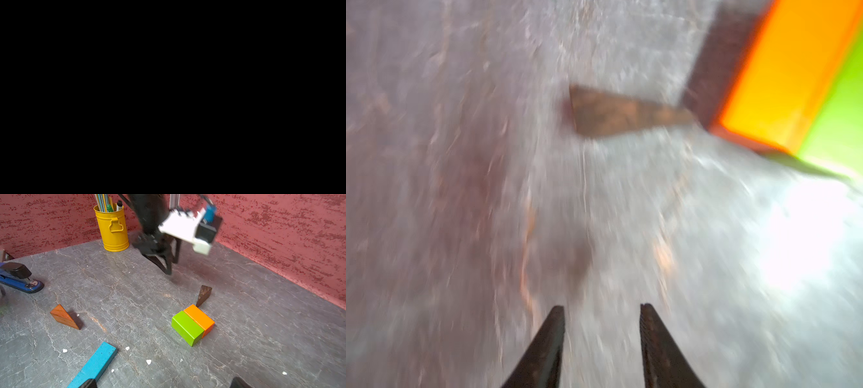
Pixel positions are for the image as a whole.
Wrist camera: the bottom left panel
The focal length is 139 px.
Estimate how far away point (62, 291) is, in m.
0.359
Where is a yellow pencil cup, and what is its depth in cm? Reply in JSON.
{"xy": [114, 229], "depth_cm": 44.4}
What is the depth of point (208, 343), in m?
0.278
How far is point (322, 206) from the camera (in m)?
0.330
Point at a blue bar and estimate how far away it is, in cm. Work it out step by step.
Position in the image: (92, 368)
Edge pixels: (83, 366), (99, 378)
Size in the image = √((99 − 83)² + (378 − 366)²) = 20 px
True size ≈ 3.3 cm
Distance from the camera = focal length × true size / size in the image = 139 × 3.3 / 20 = 22.9 cm
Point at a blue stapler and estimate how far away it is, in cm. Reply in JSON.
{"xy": [13, 277], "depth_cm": 34.3}
